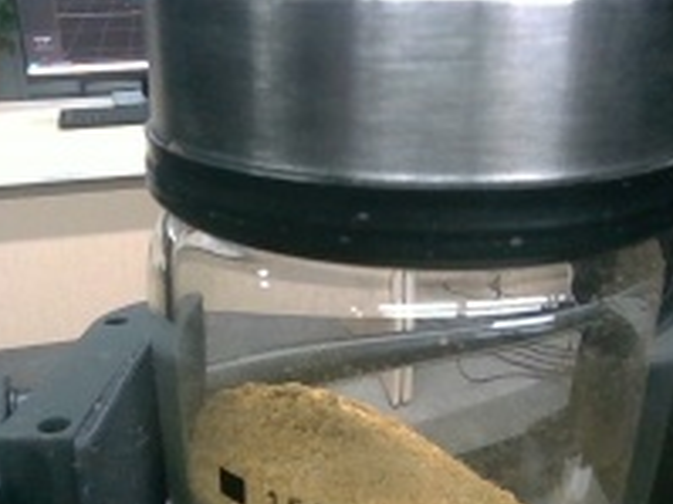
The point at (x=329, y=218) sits 6.7 cm from the camera.
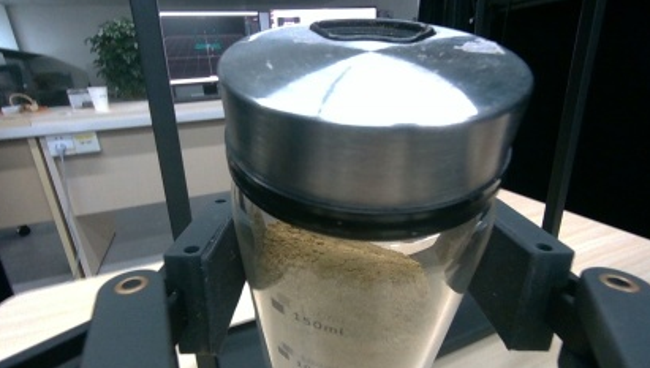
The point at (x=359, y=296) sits 6.6 cm from the camera.
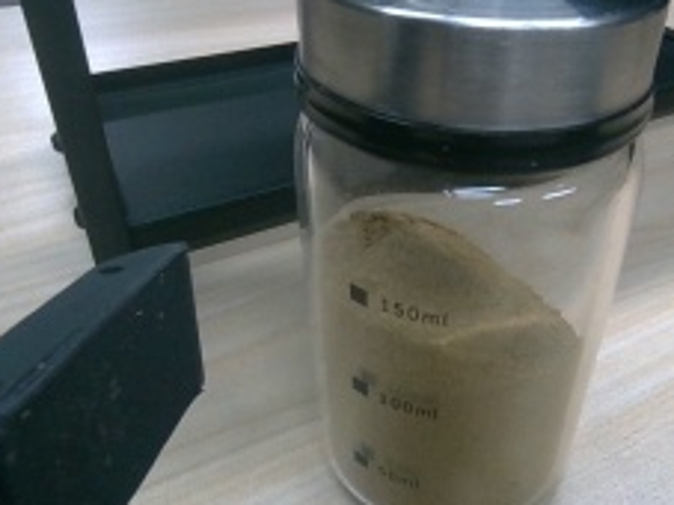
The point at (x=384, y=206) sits 12.5 cm from the camera.
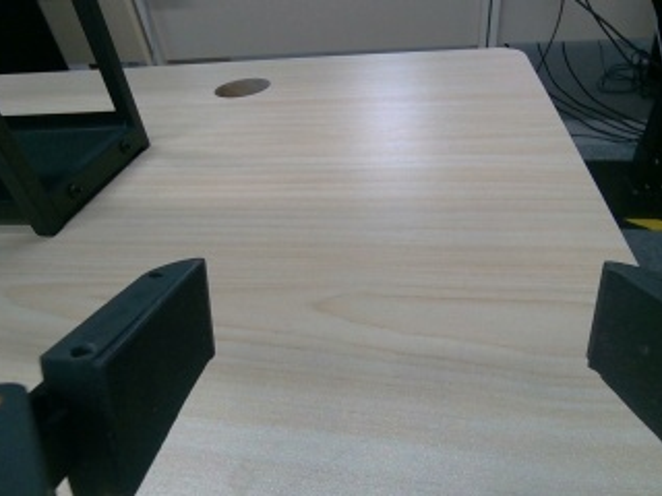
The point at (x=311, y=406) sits 17.8 cm from the camera.
